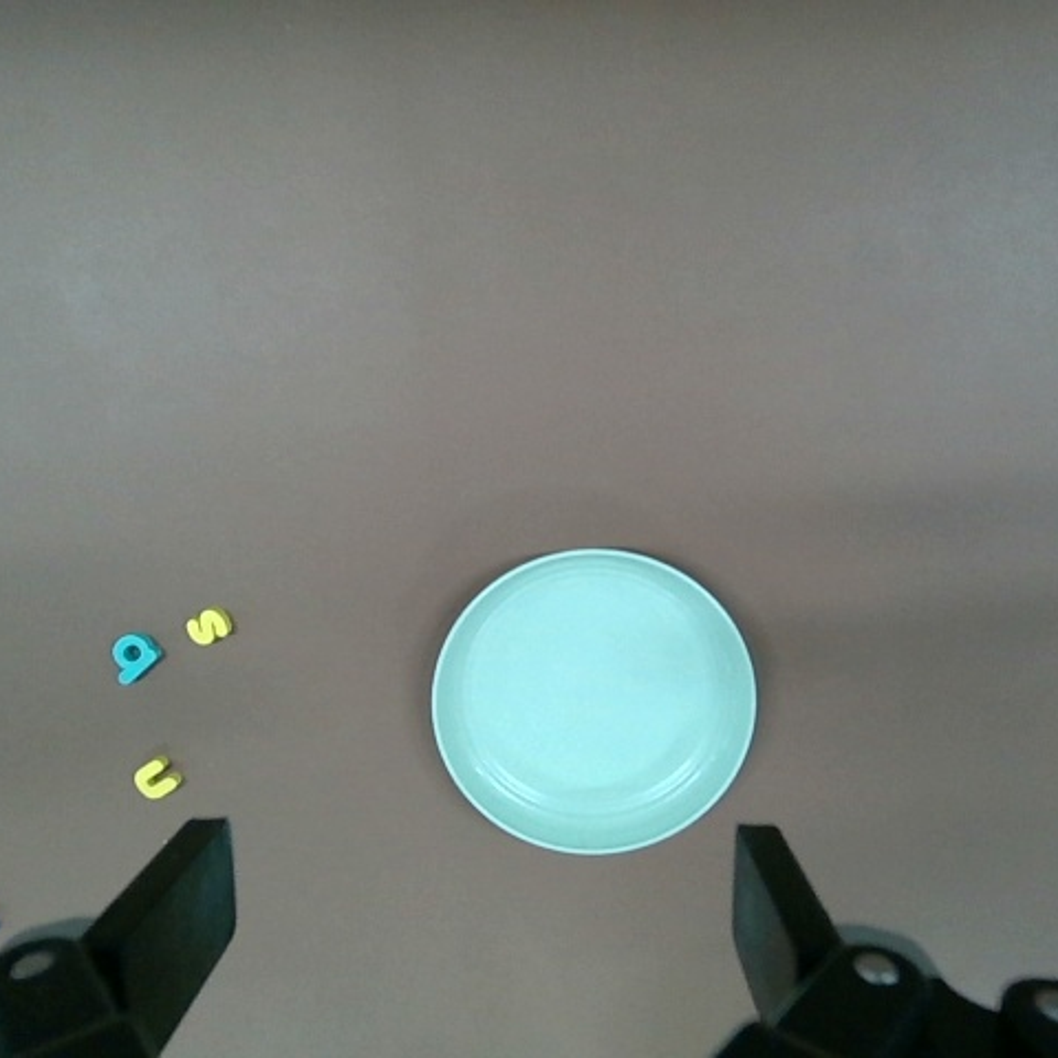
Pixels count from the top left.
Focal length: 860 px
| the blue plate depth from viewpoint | 54 cm. |
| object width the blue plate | 20 cm. |
